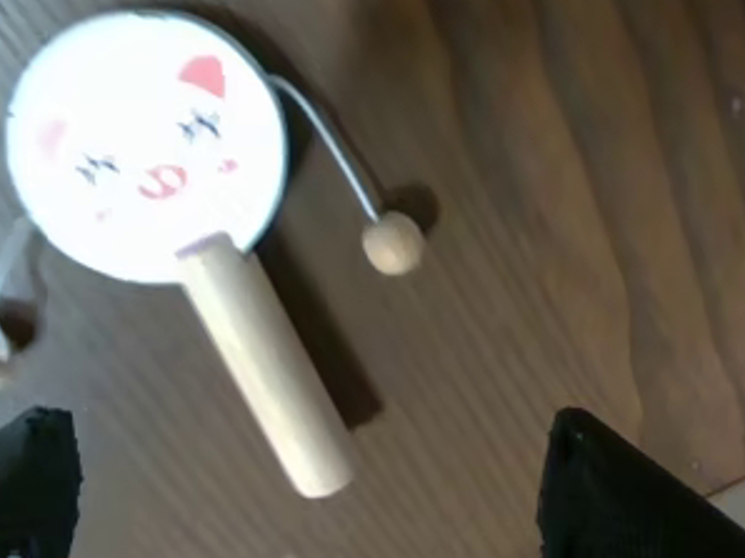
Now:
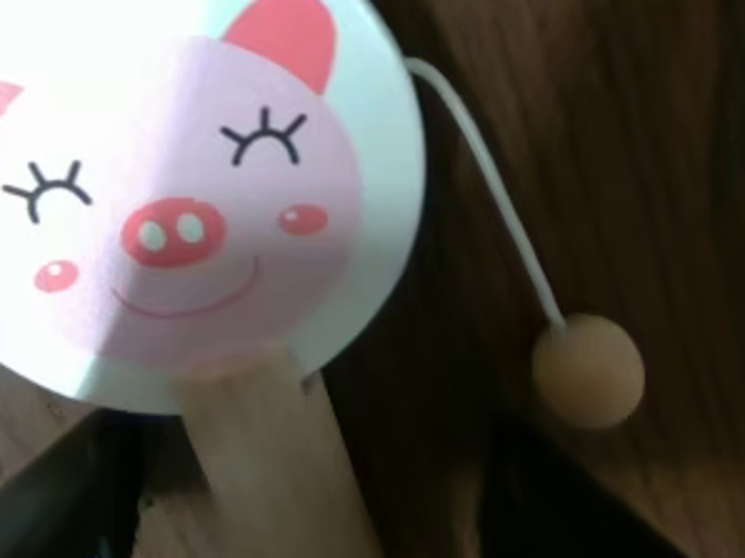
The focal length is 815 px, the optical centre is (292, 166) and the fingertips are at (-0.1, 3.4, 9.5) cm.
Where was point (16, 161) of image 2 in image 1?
[79, 155]
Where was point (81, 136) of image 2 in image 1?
[111, 138]
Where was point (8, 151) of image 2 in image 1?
[73, 150]
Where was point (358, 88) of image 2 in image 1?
[243, 96]
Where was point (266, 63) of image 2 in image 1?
[197, 89]
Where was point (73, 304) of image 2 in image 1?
[118, 226]
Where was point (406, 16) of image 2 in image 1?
[270, 53]
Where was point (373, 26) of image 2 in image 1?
[247, 64]
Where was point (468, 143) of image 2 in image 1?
[310, 119]
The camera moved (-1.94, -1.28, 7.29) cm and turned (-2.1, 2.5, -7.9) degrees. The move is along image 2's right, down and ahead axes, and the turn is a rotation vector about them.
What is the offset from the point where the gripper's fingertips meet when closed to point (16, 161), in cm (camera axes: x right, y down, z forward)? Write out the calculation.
In image 1: (79, 155)
Lens distortion: small
Without the rotation = (79, 155) rotated by (2.1, -2.5, 7.9) degrees = (46, 93)
Shift in y = 93 - 161 = -68 px
Pixels from centre = 93 - 166 = -73 px
Depth = (focal length * move down - pixels from centre * move ahead) / shift = (815 * (-1.28) - (-73) * 7.29) / (-68) = (-1043.2 - (-532.17)) / (-68) = -511.03 / (-68) = 7.5 cm
Right of the camera = (x - centre x) * depth / focal length = (16 - 292) * 7.5 / 815 = -2.5 cm
Down from the camera = (y - centre y) * depth / focal length = (161 - 166) * 7.5 / 815 = 0.0 cm
From the fingertips = (right, down, depth) - fingertips = (-2.5, 0.0, 7.5) - (-0.1, 3.4, 9.5) = (-2.4, -3.4, -2.0) cm
Between the fingers? no
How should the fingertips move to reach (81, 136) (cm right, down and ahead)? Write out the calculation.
In image 1: (111, 138)
Lens distortion: small
Without the rotation = (111, 138) rotated by (2.1, -2.5, 7.9) degrees = (81, 80)
Shift in y = 80 - 136 = -56 px
Pixels from centre = 80 - 166 = -86 px
Depth = (focal length * move down - pixels from centre * move ahead) / shift = (815 * (-1.28) - (-86) * 7.29) / (-56) = (-1043.2 - (-626.94)) / (-56) = -416.26 / (-56) = 7.4 cm
Right of the camera = (x - centre x) * depth / focal length = (81 - 292) * 7.4 / 815 = -1.9 cm
Down from the camera = (y - centre y) * depth / focal length = (136 - 166) * 7.4 / 815 = -0.3 cm
From the fingertips = (right, down, depth) - fingertips = (-1.9, -0.3, 7.4) - (-0.1, 3.4, 9.5) = (-1.8, -3.7, -2.1) cm
Between the fingers? no
